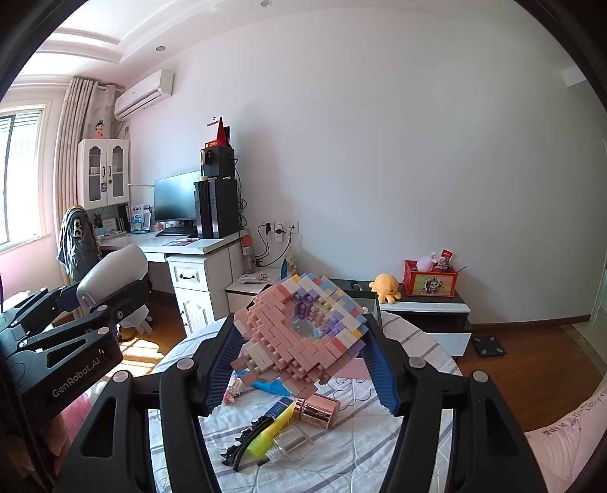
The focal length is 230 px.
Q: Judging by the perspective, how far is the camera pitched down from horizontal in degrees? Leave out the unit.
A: 15
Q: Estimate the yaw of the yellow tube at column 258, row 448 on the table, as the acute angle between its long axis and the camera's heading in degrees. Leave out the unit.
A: 34
